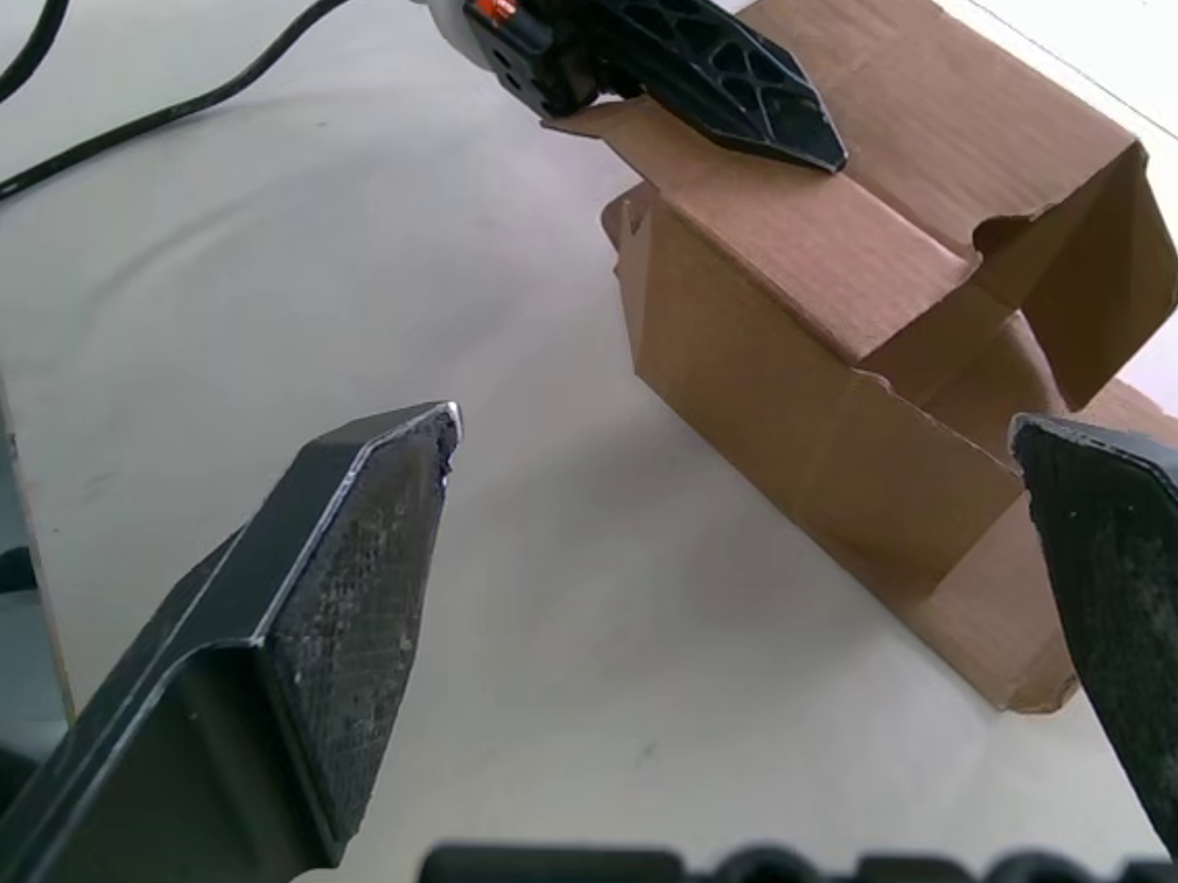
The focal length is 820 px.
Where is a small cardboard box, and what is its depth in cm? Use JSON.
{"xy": [855, 326], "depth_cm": 15.6}
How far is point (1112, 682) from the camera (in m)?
0.080
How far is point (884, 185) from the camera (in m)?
0.175
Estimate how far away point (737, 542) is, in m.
0.219
